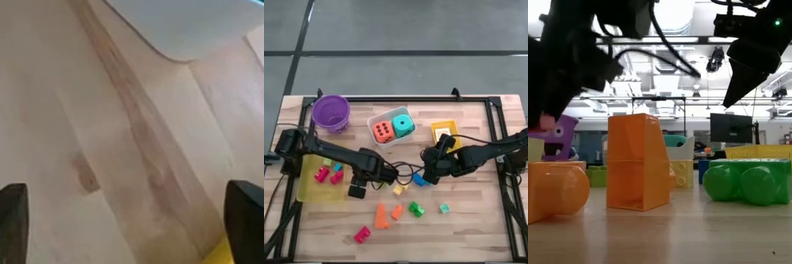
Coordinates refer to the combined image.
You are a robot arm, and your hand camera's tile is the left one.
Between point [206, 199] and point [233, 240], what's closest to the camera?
point [233, 240]

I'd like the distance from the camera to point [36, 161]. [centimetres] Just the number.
23.2

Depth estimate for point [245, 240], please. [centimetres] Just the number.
9.7

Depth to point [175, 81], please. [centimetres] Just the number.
28.4

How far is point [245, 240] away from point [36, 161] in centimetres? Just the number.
15.3

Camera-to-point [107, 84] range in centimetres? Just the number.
26.3

